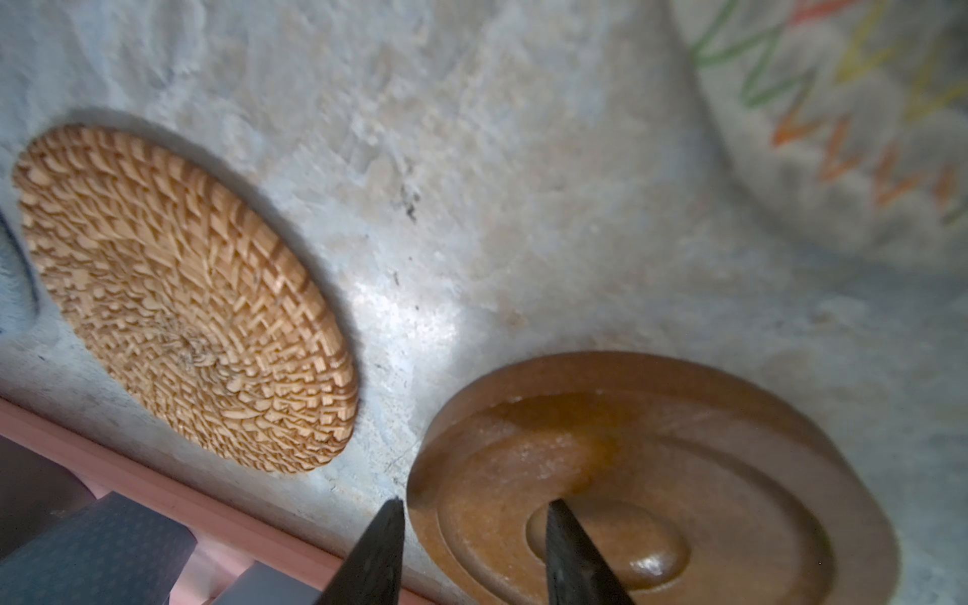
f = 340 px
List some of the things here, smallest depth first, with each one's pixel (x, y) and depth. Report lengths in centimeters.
- brown wooden lid: [696, 483], 7.2 cm
- woven wicker coaster: [184, 296], 9.1 cm

